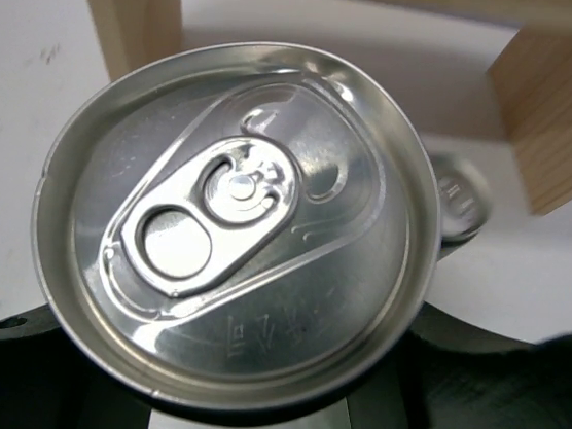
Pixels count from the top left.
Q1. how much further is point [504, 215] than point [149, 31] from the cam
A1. 127 mm

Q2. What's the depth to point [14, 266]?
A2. 303 mm

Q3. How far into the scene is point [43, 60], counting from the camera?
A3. 392 mm

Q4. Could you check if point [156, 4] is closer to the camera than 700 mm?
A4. Yes

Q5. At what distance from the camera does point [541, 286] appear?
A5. 375 mm

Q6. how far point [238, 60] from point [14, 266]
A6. 294 mm

